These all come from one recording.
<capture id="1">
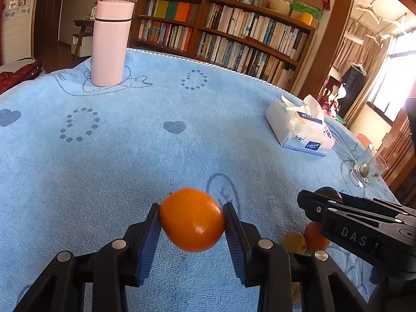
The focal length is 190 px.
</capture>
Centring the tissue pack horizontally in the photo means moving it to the left.
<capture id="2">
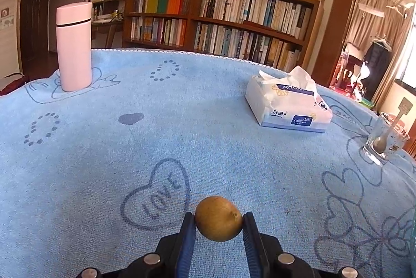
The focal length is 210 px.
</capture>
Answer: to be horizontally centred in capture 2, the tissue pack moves left.
